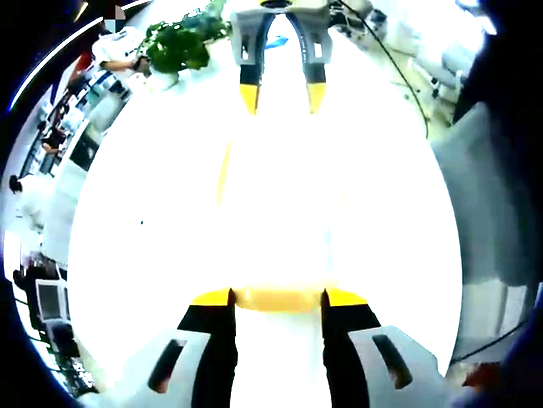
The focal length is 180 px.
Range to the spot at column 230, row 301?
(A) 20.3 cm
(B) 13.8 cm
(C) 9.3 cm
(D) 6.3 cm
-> (C)
